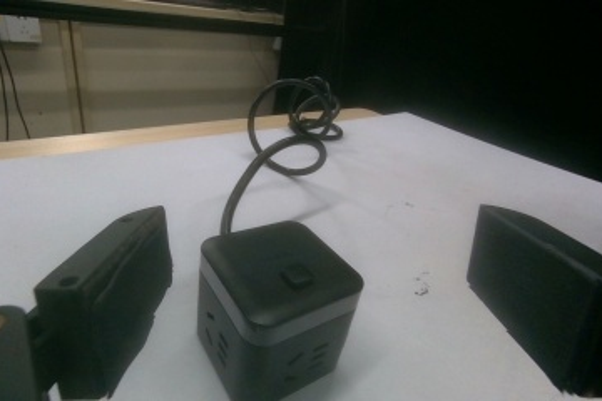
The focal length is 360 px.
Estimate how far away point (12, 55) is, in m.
1.102
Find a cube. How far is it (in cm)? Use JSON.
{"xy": [278, 304], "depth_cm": 14.2}
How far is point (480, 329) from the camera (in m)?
0.228
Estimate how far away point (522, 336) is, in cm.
8.2
